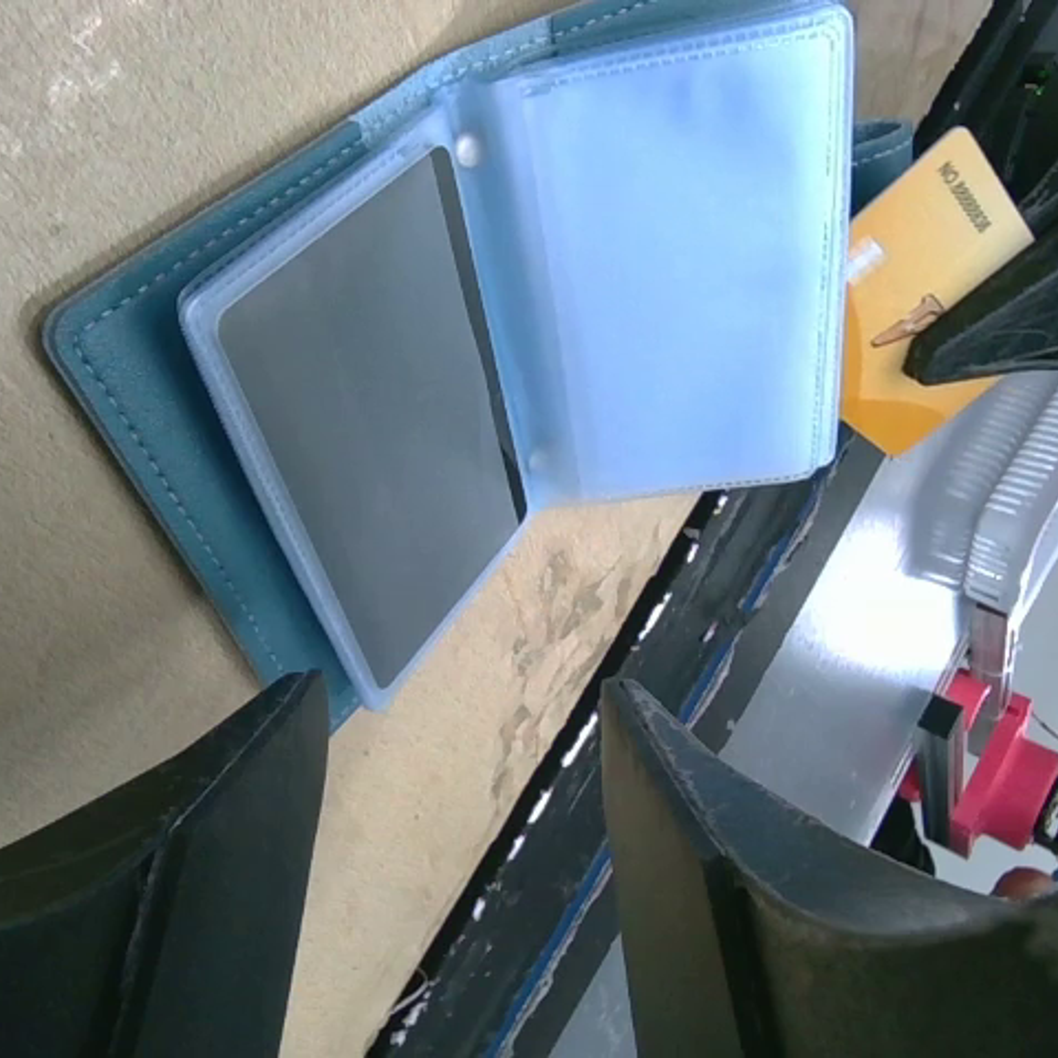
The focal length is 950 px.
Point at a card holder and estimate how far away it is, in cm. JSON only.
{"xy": [525, 331], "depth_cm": 18.0}
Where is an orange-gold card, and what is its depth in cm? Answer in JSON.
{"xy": [940, 232], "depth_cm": 18.9}
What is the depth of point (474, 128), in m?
0.158
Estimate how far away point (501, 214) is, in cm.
16.6
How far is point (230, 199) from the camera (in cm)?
13.5
